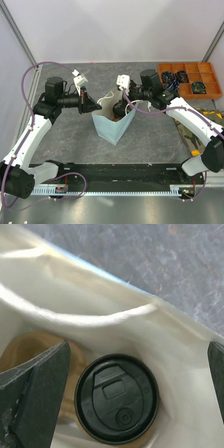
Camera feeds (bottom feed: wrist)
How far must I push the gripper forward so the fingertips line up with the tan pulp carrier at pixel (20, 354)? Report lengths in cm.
Approx. 8.8 centimeters.
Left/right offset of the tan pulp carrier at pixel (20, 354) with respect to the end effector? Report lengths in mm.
Left by 154 millimeters.
